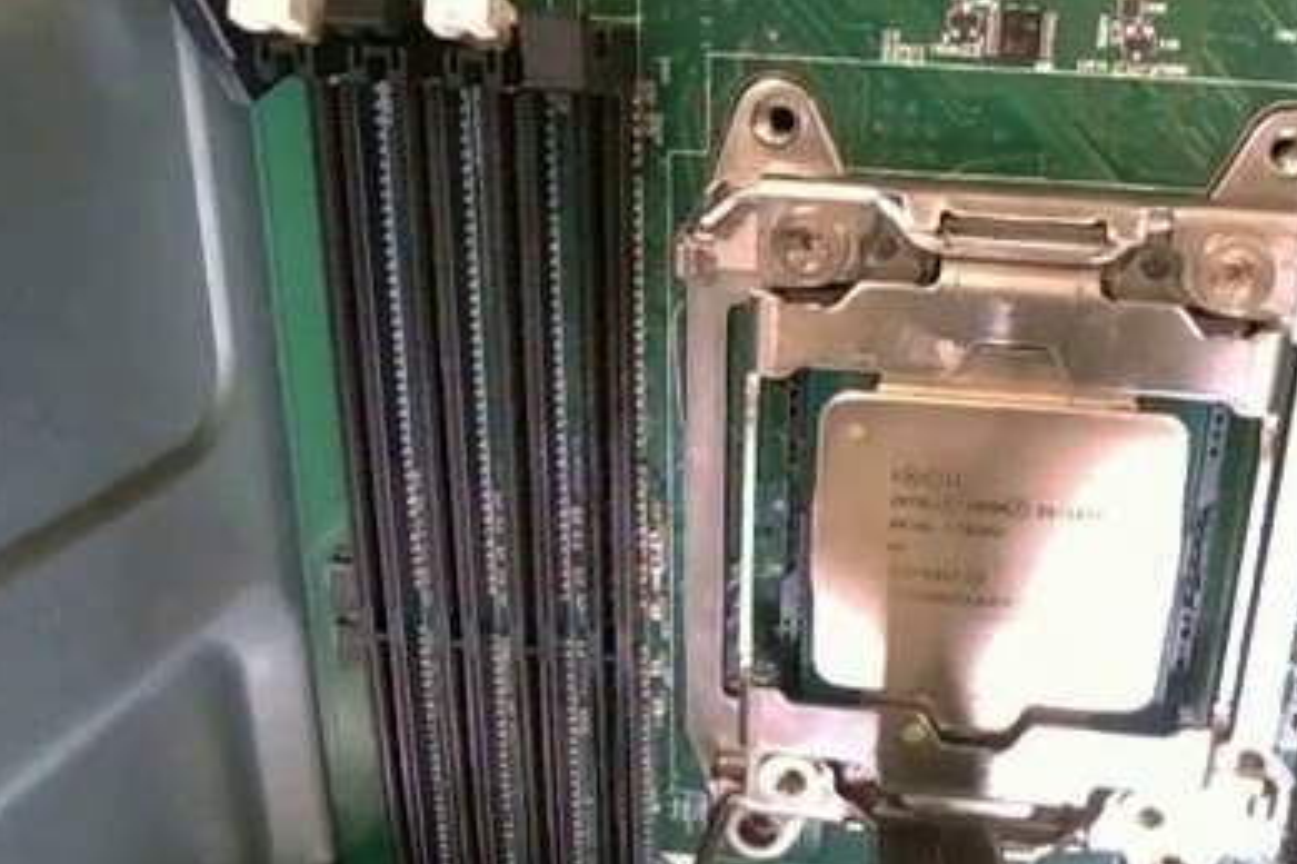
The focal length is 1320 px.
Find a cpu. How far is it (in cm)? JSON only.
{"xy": [1008, 552], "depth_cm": 15.5}
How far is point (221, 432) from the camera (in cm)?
15.9
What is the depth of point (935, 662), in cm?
16.1
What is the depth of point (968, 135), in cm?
14.6
